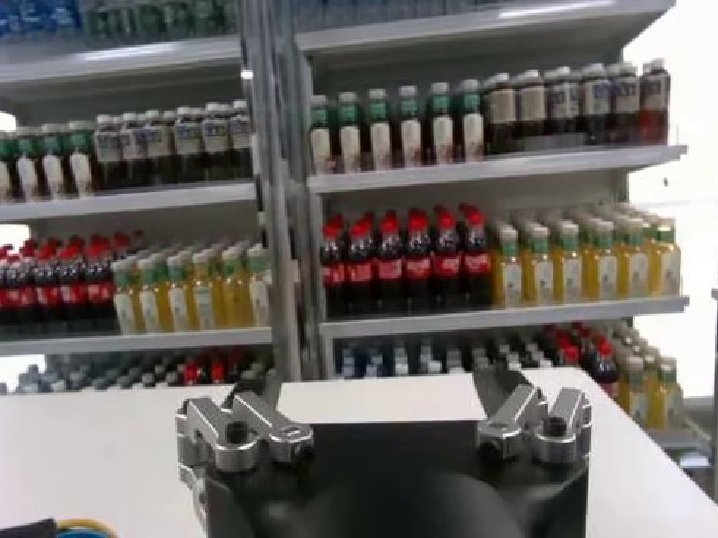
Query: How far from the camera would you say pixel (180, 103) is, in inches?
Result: 58 inches
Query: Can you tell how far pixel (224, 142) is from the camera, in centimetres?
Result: 121 centimetres
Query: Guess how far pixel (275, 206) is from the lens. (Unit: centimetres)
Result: 107 centimetres
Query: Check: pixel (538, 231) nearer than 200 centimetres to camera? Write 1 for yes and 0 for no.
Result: 1
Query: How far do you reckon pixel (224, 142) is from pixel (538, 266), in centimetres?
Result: 82 centimetres
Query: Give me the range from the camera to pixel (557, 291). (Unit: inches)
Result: 45 inches
